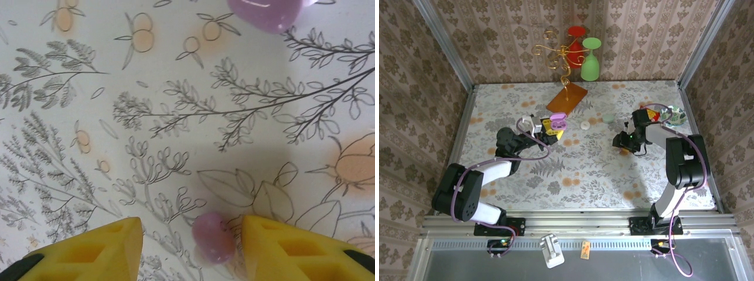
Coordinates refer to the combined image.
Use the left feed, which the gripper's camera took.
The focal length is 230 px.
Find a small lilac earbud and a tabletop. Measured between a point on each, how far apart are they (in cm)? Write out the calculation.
Small lilac earbud: pixel (214, 237), depth: about 9.8 cm
Tabletop: pixel (176, 88), depth: about 9.4 cm
Difference across the image: about 6.5 cm
Depth difference = 9.8 - 9.4 = 0.4 cm
Straight-line distance = sqrt(difference across the image^2 + depth difference^2) = sqrt(6.5^2 + 0.4^2) = 6.5 cm
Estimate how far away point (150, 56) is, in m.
0.095
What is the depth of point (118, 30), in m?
0.098
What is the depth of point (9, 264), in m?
0.232
